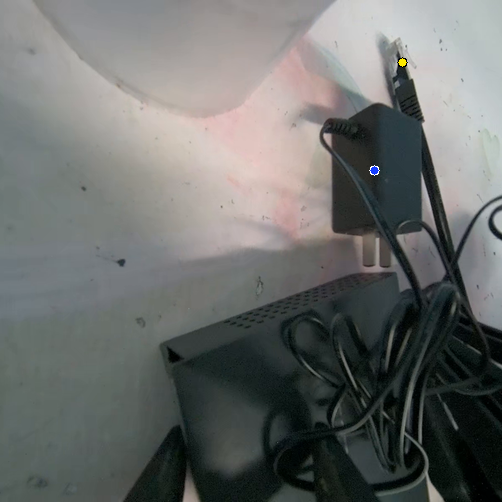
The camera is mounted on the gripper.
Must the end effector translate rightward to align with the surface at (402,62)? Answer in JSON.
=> {"result": true}
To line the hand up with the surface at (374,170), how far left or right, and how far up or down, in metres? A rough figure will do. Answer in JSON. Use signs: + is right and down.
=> {"right_m": 0.05, "down_m": -0.07}
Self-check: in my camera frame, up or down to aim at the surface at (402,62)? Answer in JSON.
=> {"result": "up"}
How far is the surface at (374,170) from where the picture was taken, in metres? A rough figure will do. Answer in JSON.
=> {"result_m": 0.12}
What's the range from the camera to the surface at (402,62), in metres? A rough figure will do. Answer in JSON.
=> {"result_m": 0.16}
